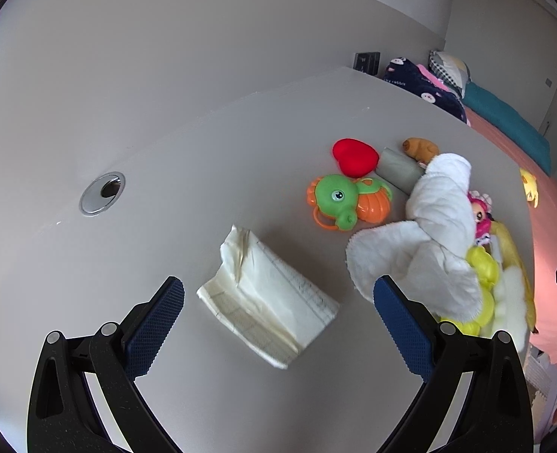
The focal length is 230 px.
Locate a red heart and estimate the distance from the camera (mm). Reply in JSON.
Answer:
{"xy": [355, 156], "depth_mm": 209}

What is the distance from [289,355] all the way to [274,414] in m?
0.041

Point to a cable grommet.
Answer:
(102,194)

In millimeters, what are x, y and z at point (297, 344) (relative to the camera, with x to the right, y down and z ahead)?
(11, 67, 120)

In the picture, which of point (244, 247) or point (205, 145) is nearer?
point (244, 247)

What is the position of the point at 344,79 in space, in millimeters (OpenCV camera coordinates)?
(137, -306, 404)

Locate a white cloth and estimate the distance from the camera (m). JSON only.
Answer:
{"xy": [430, 235], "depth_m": 0.144}

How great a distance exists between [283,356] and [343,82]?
47.1cm

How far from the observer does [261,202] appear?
0.198 metres

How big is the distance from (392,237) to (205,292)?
5.68 inches

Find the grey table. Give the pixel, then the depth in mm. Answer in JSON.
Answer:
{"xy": [204, 160], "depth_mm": 229}

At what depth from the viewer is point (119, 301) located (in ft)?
0.456

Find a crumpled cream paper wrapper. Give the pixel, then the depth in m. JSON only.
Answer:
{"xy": [268, 299], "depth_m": 0.125}

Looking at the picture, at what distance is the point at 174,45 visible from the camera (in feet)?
0.624

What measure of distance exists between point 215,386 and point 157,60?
12.29 inches

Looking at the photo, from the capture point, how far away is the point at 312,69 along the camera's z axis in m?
0.398

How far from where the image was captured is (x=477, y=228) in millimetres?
151

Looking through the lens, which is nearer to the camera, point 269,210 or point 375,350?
point 375,350

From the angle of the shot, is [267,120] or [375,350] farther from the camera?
[267,120]

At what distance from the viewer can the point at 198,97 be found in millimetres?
266

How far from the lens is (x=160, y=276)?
0.154m

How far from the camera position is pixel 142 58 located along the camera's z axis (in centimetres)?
17.3
